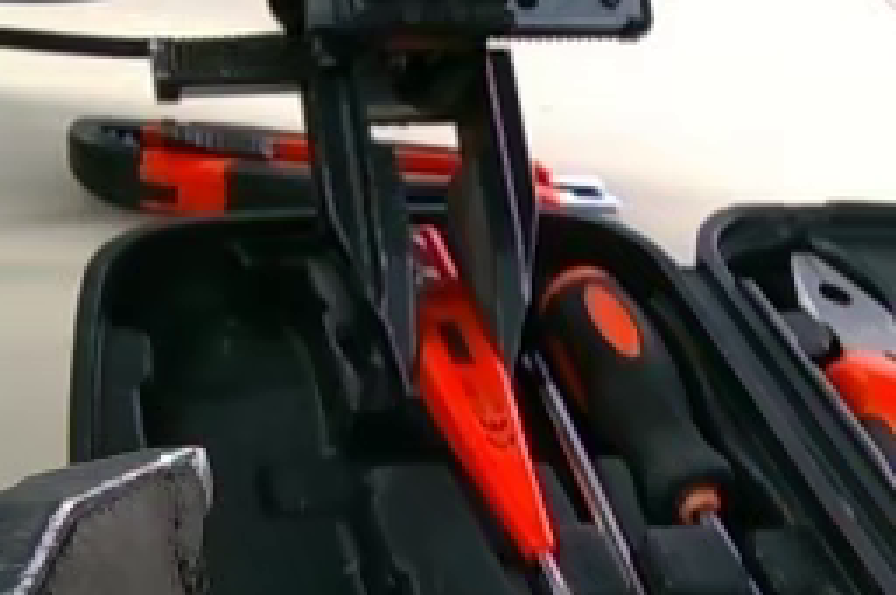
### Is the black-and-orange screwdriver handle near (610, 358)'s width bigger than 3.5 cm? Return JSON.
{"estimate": false}

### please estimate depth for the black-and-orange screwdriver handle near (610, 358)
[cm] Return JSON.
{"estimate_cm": 30.6}

